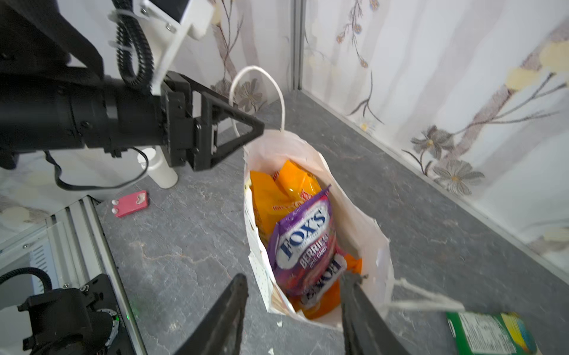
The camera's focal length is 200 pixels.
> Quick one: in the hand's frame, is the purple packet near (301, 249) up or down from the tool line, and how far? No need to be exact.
Down by 12 centimetres.
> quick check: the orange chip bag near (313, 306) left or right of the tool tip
Right.
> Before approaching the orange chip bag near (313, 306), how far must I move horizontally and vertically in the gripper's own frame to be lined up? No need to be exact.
Right by 3 centimetres / down by 20 centimetres.
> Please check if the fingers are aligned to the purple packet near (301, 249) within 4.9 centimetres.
No.
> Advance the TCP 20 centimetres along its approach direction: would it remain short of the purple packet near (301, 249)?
No.
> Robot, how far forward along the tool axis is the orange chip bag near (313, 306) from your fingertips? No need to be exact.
Approx. 11 centimetres.
